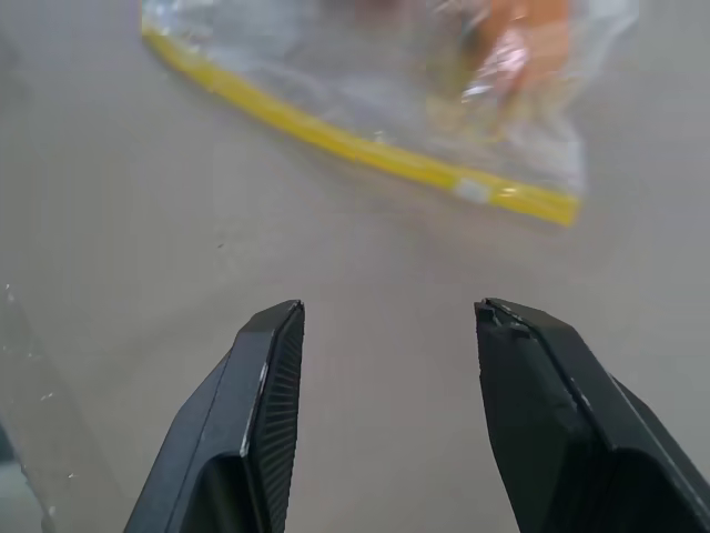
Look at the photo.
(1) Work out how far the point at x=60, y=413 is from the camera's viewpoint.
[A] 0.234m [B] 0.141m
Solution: [B]
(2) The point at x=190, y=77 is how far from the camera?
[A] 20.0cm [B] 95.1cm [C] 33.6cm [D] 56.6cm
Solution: [A]
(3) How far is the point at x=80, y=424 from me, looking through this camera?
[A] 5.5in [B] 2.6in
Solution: [A]
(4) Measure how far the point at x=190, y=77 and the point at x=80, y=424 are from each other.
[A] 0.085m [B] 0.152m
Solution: [B]
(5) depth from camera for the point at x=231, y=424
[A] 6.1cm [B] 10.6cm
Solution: [A]
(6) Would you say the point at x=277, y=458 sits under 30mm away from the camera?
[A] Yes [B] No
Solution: [B]
